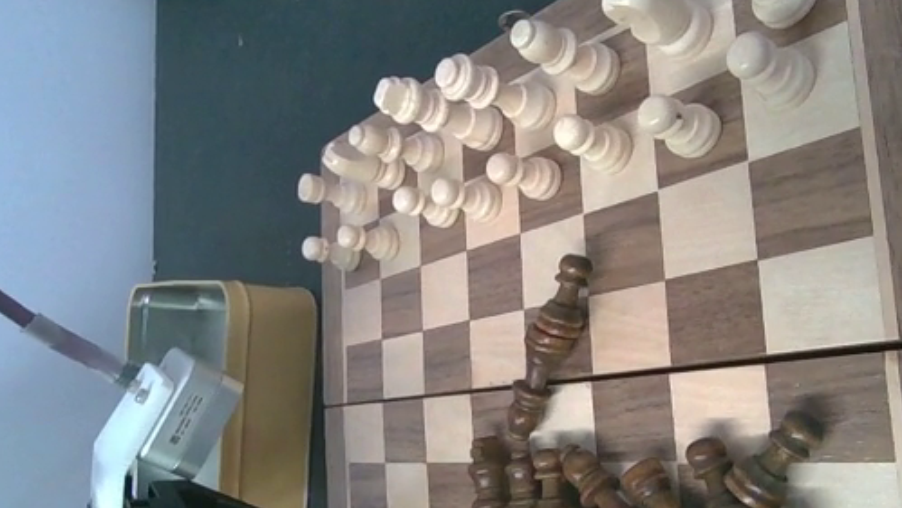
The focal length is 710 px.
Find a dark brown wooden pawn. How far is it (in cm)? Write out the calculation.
Location: (758, 479)
Opposite edges: (744, 501), (819, 425)
Apparent span = sqrt((819 - 744)^2 + (501 - 425)^2) = 107 px
True span ≈ 2.8 cm
Distance = focal length * true span / apparent span = 710 * 2.8 / 107 = 18.6 cm
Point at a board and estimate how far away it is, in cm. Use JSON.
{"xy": [830, 226], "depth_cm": 18.8}
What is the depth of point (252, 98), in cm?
51.4
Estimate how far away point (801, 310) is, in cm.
19.3
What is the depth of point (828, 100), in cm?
19.0
